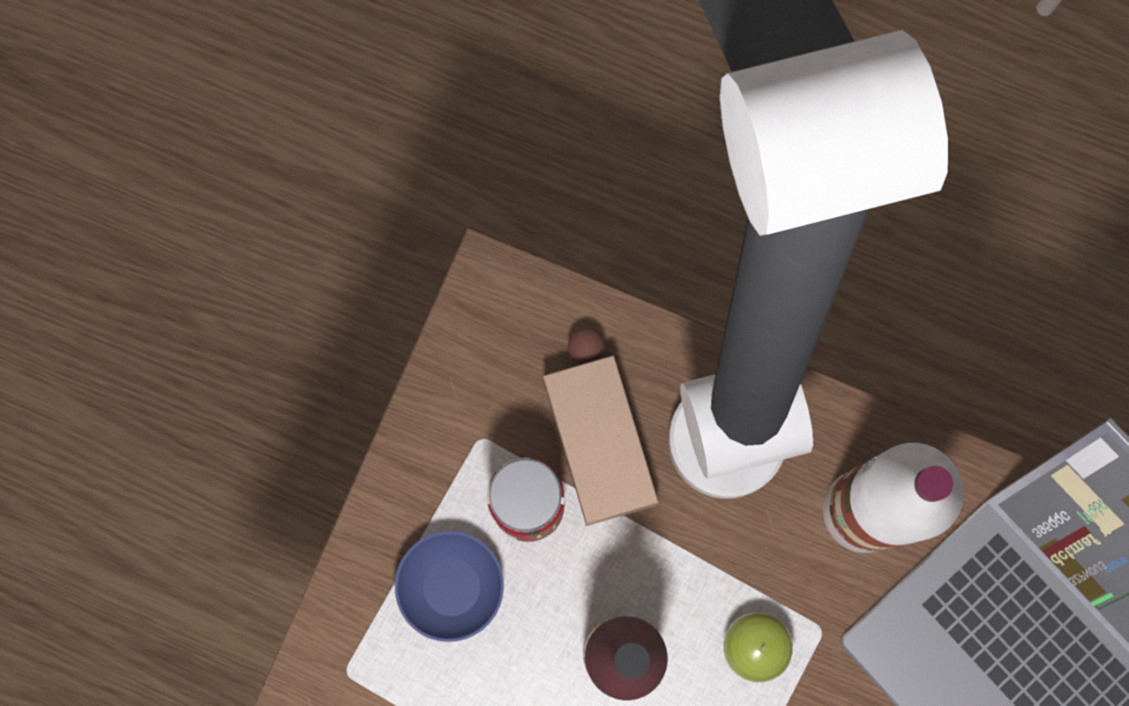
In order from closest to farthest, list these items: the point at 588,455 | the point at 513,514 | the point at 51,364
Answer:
1. the point at 513,514
2. the point at 588,455
3. the point at 51,364

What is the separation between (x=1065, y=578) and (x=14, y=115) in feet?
5.950

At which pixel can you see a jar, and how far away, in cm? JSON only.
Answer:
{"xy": [526, 499], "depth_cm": 145.5}

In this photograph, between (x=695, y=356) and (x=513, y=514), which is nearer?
(x=513, y=514)

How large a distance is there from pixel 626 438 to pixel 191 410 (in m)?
1.073

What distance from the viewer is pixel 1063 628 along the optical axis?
5.101ft

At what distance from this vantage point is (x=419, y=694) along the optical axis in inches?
61.20

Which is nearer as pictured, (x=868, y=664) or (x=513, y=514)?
(x=513, y=514)

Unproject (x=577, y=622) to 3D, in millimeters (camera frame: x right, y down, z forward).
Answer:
(13, 280, 1568)

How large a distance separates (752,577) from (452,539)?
316 millimetres

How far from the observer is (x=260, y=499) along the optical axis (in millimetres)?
2375

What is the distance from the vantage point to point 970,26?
8.253ft

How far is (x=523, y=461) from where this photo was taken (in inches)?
57.53

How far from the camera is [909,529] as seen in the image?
4.401 feet

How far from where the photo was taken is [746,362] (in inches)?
45.77

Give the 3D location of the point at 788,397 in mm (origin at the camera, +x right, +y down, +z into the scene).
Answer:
(188, 37, 1259)

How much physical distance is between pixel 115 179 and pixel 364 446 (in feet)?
1.995

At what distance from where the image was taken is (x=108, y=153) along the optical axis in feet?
8.125
